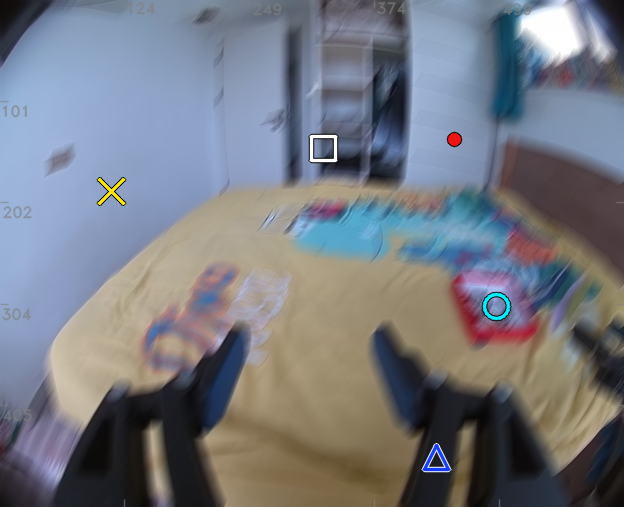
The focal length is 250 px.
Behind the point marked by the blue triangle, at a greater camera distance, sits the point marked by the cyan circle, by 1.5ft.
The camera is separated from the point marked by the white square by 6.3ft.
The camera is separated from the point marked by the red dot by 4.8ft.
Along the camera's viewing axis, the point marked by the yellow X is 3.7ft out.
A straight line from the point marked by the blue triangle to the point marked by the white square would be 6.9ft long.
